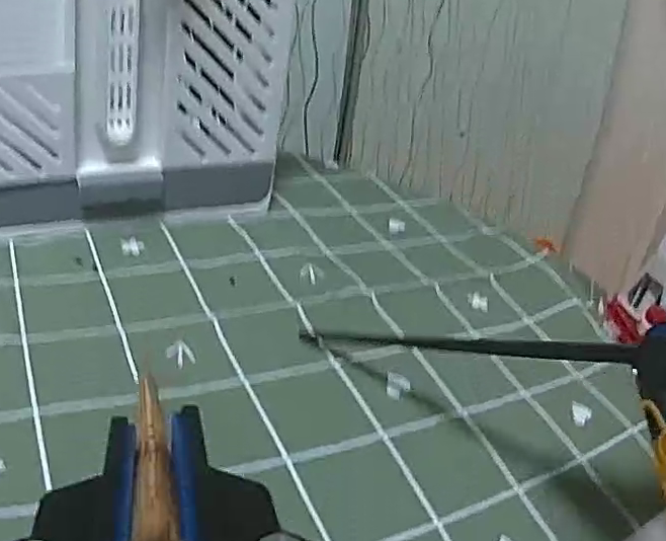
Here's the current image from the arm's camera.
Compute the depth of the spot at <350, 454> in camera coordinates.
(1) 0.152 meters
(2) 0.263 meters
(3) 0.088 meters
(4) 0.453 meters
2
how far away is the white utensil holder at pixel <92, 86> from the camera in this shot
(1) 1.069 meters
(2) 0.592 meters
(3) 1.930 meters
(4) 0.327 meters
4
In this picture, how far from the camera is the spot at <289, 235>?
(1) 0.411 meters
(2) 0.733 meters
1
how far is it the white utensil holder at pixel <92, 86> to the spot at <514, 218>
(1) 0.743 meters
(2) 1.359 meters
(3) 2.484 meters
1
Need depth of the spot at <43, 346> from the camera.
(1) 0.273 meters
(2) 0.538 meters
1
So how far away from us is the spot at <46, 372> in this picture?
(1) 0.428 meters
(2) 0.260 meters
2
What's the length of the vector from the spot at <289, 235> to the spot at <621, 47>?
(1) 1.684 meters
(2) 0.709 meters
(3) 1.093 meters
2
